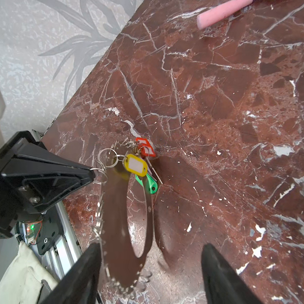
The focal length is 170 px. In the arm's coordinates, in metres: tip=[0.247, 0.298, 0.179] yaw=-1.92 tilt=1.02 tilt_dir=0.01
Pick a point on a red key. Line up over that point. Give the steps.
Red key: pixel (146, 150)
Spot straight below the gripper: (209, 246)
Error right in the image ≈ -0.070 m
Error up in the image ≈ 0.132 m
Image right, in the arm's axes = (cos(yaw), sin(yaw)) = (cos(-1.92), sin(-1.92)) = (-0.342, -0.940)
Image up, in the arm's axes = (-sin(yaw), cos(yaw)) = (0.940, -0.342)
Move = error right * image right + error up * image up = -0.070 * (-0.342, -0.940) + 0.132 * (0.940, -0.342) = (0.148, 0.021) m
Target = tip + move = (0.247, 0.298) + (0.148, 0.021) = (0.395, 0.319) m
Distance to move = sqrt(0.148^2 + 0.021^2) = 0.149 m
Lined up to begin with (within 0.02 m)? 0.149 >= 0.02, so no
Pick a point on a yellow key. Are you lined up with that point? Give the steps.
Yellow key: pixel (136, 164)
Spot straight below the gripper: (209, 246)
Error right in the image ≈ -0.068 m
Error up in the image ≈ 0.096 m
Image right, in the arm's axes = (cos(yaw), sin(yaw)) = (cos(-1.92), sin(-1.92)) = (-0.342, -0.940)
Image up, in the arm's axes = (-sin(yaw), cos(yaw)) = (0.940, -0.342)
Move = error right * image right + error up * image up = -0.068 * (-0.342, -0.940) + 0.096 * (0.940, -0.342) = (0.113, 0.031) m
Target = tip + move = (0.247, 0.298) + (0.113, 0.031) = (0.360, 0.329) m
Distance to move = sqrt(0.113^2 + 0.031^2) = 0.117 m
Lined up (within 0.02 m)? 0.117 >= 0.02, so no
